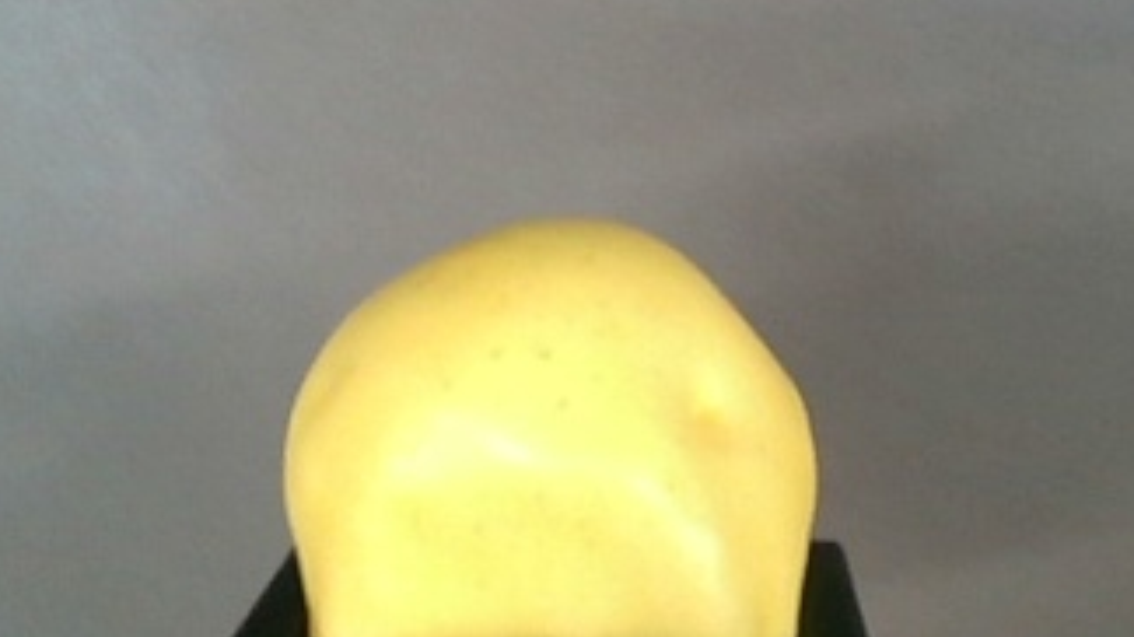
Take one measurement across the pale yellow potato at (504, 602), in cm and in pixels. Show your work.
True size ~ 4.6 cm
Edges: (309, 602), (796, 602)
Size in pixels = 796 - 309 = 487 px
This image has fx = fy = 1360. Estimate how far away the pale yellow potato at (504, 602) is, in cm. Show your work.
Depth = focal length * true size / size in pixels = 1360 * 4.6 / 487 = 12.8 cm
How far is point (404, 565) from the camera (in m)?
0.124
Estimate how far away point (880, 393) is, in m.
0.294
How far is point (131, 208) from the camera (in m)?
0.283
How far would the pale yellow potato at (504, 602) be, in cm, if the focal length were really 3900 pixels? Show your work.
Depth = focal length * true size / size in pixels = 3900 * 4.6 / 487 = 36.8 cm
